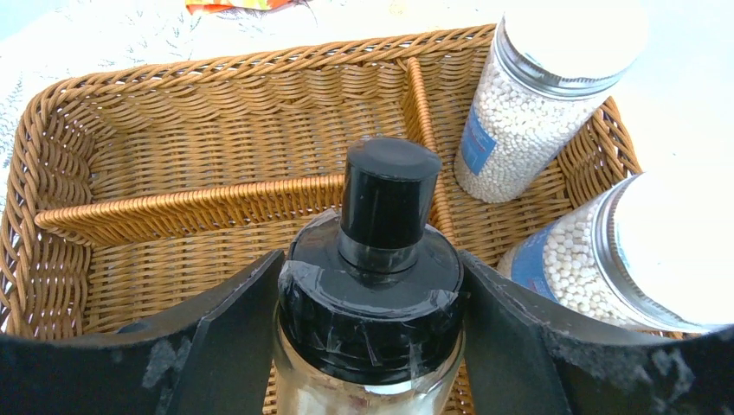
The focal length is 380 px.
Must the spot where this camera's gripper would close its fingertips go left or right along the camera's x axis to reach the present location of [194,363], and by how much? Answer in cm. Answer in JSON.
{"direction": "left", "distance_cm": 3.2}

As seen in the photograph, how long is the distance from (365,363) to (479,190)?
20.0cm

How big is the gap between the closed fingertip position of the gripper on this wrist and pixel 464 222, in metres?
0.152

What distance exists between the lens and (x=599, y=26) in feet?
0.490

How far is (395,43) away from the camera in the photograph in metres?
0.267

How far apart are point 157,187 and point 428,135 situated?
0.702ft

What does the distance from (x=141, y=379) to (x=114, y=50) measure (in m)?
0.394

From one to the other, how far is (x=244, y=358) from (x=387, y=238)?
49 millimetres

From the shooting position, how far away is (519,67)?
157mm

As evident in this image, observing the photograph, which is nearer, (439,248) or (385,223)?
(385,223)

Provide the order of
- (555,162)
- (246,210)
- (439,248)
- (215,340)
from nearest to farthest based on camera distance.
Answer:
(215,340)
(439,248)
(246,210)
(555,162)

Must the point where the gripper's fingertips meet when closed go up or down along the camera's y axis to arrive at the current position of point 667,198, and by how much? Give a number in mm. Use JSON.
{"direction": "up", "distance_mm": 23}

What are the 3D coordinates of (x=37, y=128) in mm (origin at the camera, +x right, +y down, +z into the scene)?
(-224, -56, 249)

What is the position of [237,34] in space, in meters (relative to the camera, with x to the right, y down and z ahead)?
(-0.124, -0.166, 0.346)

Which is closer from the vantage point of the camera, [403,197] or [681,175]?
[403,197]

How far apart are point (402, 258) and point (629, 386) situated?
61mm

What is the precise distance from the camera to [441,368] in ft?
0.348

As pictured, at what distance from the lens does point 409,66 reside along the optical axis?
0.865 ft

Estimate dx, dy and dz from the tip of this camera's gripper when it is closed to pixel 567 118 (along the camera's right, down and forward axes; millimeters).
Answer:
(93, -62, 26)

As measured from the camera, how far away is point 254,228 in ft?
0.929

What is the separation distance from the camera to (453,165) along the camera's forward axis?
0.297 meters

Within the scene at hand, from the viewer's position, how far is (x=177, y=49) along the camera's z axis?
0.342m

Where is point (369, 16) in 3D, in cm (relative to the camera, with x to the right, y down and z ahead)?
(-0.1, -18.4, 35.0)

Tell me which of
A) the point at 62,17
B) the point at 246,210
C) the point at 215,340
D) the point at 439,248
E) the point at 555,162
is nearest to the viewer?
the point at 215,340

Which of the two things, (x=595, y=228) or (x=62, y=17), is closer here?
(x=595, y=228)

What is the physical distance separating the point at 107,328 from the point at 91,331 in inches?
0.43

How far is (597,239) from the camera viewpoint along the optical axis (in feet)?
0.454
